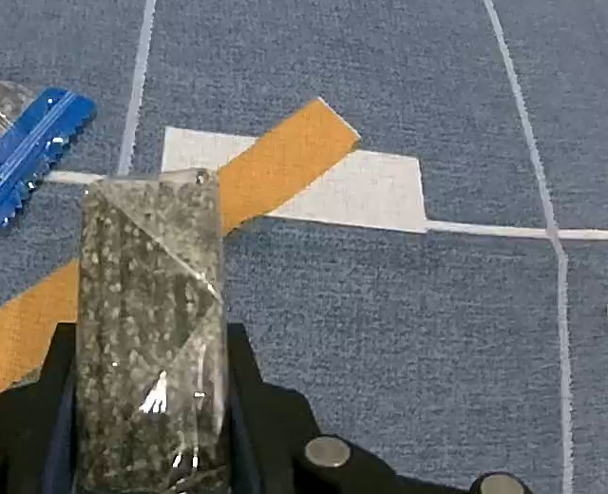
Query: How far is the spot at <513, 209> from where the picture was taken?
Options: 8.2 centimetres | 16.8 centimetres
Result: 16.8 centimetres
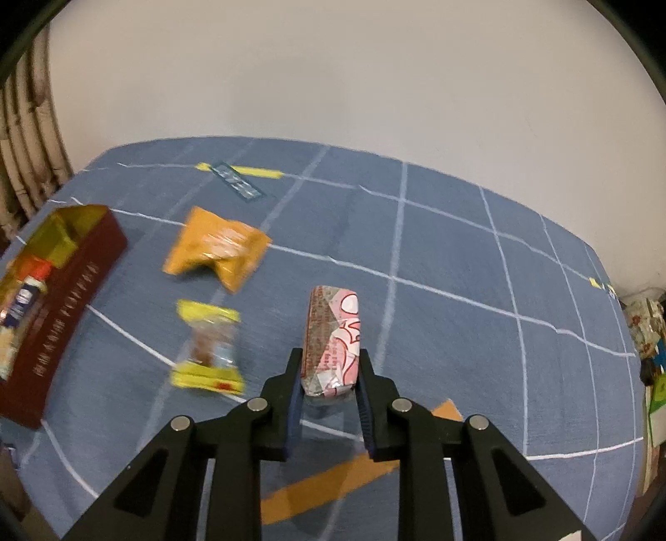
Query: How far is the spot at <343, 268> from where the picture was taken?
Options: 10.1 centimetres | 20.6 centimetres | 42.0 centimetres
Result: 20.6 centimetres
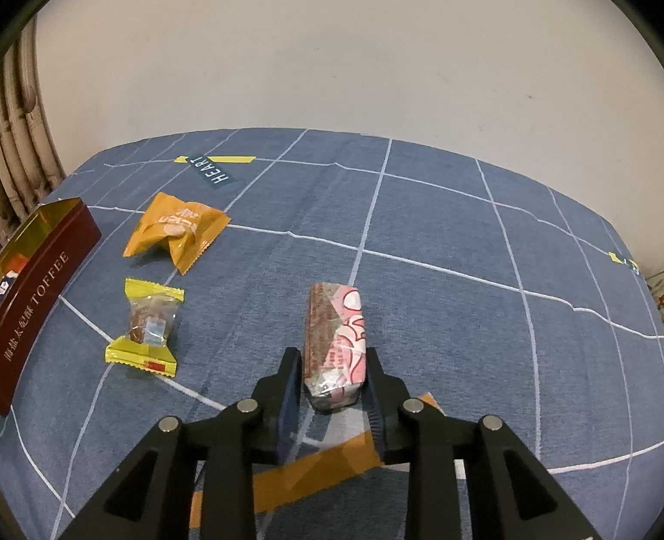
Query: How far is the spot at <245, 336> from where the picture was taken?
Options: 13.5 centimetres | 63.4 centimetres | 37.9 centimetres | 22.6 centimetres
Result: 13.5 centimetres
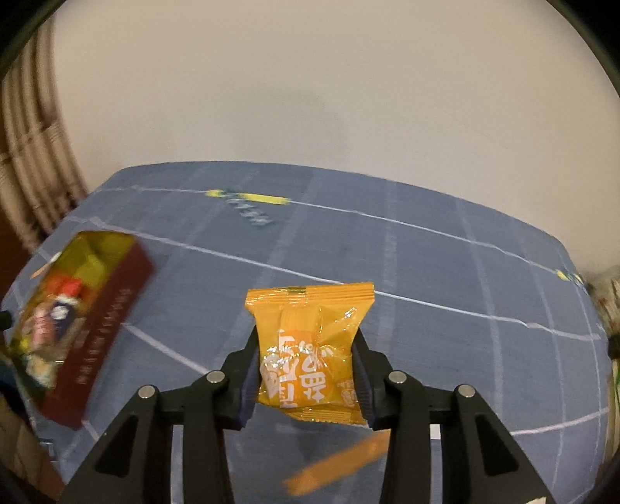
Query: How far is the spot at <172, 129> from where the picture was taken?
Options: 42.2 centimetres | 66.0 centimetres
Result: 42.2 centimetres
